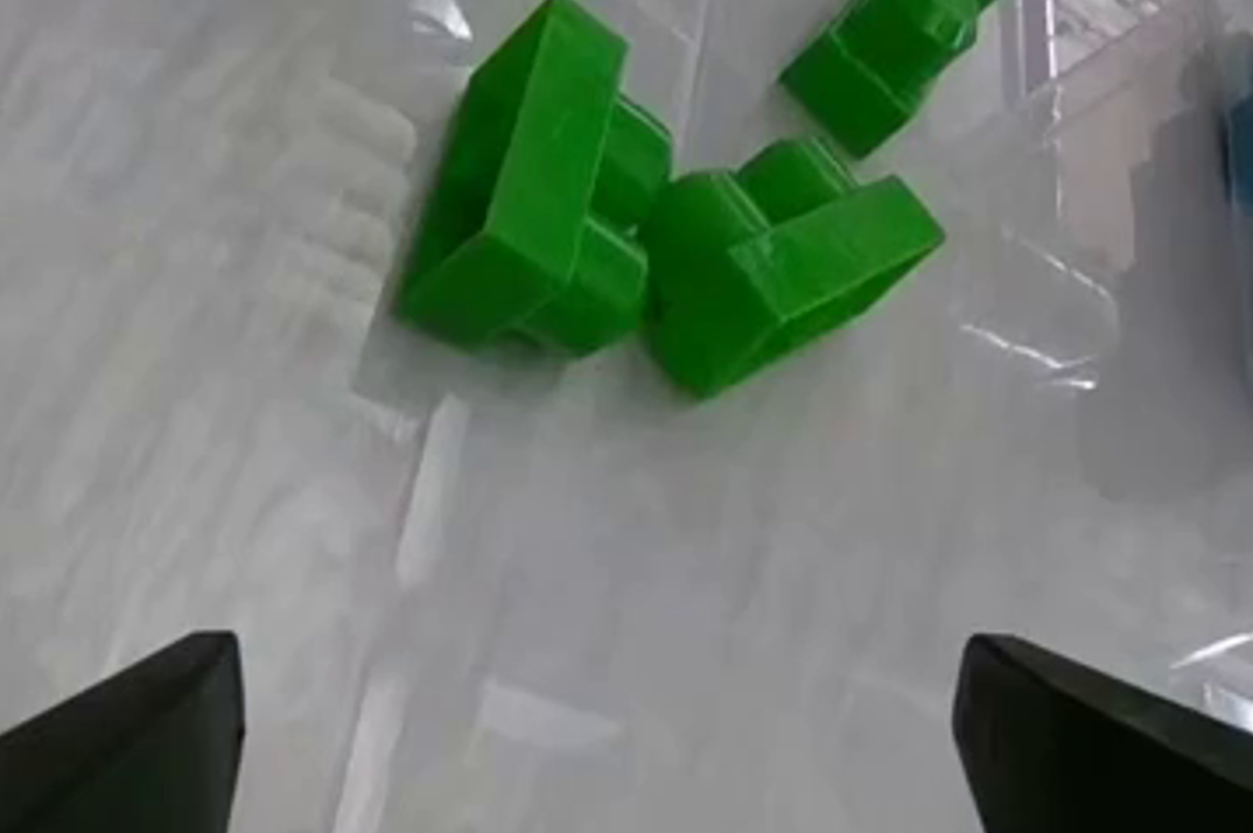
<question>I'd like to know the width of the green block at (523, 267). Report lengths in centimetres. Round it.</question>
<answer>4 cm.</answer>
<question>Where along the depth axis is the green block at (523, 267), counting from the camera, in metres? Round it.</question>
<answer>0.19 m.</answer>
